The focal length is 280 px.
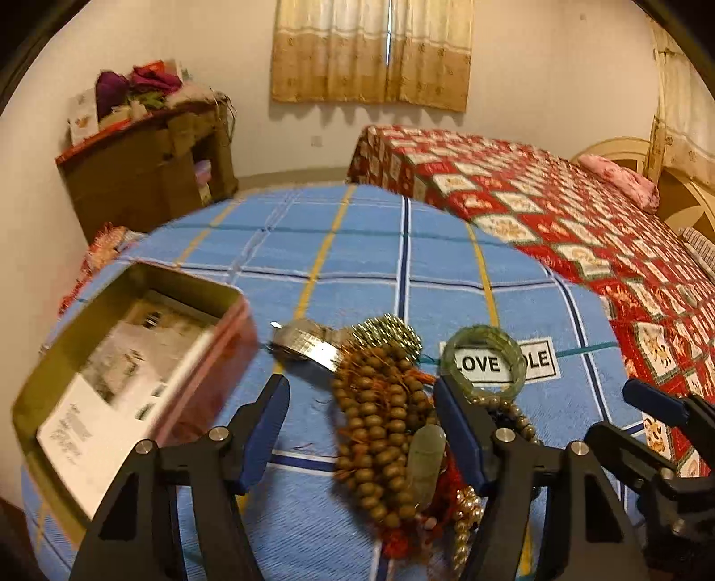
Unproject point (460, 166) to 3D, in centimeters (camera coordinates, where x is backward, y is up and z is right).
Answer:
(-57.3, 34.3, 24.2)

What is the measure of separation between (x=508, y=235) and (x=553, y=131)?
101.39 inches

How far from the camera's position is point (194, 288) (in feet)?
0.593

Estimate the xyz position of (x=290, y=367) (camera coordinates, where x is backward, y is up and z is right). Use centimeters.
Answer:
(-17.8, -4.0, -4.7)

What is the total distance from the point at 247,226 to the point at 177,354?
18.3 cm

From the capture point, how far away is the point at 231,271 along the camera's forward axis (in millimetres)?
244

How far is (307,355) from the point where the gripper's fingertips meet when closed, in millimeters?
45

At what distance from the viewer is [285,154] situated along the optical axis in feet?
6.028

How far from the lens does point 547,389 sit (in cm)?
15.9

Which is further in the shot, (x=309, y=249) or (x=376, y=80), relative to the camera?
(x=376, y=80)

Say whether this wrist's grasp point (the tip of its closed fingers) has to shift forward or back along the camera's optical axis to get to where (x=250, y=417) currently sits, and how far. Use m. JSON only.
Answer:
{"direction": "back", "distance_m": 0.049}

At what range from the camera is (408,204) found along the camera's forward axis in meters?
0.344

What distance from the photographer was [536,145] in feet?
6.199

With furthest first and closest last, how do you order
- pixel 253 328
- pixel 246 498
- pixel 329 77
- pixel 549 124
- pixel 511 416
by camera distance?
pixel 549 124 → pixel 329 77 → pixel 253 328 → pixel 511 416 → pixel 246 498

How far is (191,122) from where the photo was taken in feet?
2.731

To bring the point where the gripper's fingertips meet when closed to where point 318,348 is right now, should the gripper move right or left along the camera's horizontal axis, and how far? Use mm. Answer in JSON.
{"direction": "left", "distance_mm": 25}

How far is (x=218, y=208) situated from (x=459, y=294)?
33.3cm

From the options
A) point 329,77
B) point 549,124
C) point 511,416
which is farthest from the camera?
point 549,124

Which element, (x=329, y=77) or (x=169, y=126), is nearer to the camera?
(x=169, y=126)

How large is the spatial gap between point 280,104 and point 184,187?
1.123 metres

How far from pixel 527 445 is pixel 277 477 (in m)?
0.124

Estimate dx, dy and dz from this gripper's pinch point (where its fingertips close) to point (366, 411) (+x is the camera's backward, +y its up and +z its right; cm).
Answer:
(0.6, -1.4, 0.3)

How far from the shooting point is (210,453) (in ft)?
0.203

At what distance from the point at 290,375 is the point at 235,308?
0.186ft

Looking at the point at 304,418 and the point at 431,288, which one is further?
the point at 431,288

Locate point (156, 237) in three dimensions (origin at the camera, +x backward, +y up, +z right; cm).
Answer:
(-28.3, 9.5, -27.2)

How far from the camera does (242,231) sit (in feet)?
0.962
